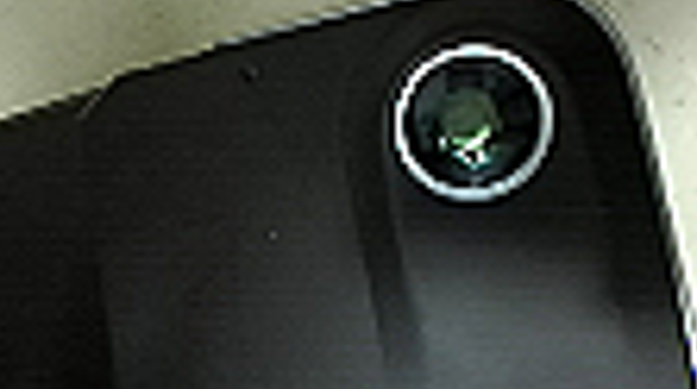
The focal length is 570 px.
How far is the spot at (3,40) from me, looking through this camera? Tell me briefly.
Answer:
Around 61.8 cm.
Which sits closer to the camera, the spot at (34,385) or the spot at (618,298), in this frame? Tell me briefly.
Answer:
The closer one is the spot at (618,298).
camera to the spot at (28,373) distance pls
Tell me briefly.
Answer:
Roughly 31.8 cm from the viewpoint.
